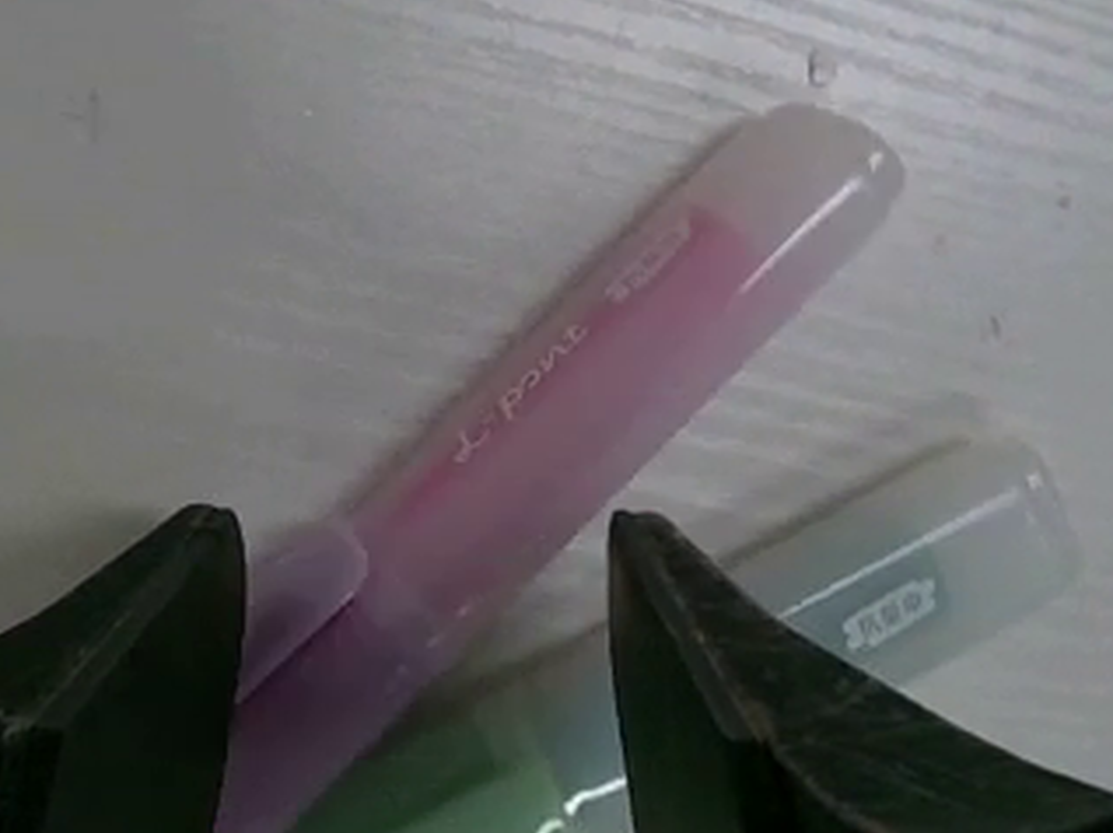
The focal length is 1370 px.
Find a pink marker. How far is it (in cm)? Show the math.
Position in the image: (624, 358)
Edges: (444, 413), (572, 538)
Apparent size = sqrt((572 - 444)^2 + (538 - 413)^2) = 179 px
Real size ≈ 2.2 cm
Depth = focal length * real size / apparent size = 1370 * 2.2 / 179 = 16.8 cm
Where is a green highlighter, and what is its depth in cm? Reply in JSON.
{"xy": [484, 803], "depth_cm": 15.9}
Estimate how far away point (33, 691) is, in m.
0.09
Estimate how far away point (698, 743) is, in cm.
9.1
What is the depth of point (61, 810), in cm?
8.7
